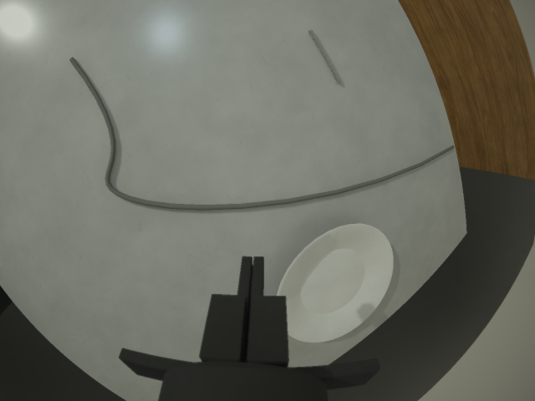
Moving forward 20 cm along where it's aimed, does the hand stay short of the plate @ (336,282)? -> nope
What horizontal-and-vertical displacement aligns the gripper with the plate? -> 9.8 cm right and 13.8 cm down should do it.
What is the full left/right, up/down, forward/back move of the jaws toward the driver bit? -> 7.0 cm right, 12.8 cm up and 17.8 cm forward, gripper frame.
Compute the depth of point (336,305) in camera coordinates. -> Around 31.0 cm.
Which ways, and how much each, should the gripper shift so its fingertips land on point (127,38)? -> Shift 13.1 cm left, 15.6 cm up and 12.7 cm forward.
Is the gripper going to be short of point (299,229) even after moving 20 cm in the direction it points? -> nope
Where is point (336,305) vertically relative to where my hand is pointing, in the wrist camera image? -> Should be 17.6 cm down.
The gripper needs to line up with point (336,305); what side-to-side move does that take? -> Probably 10.4 cm right.
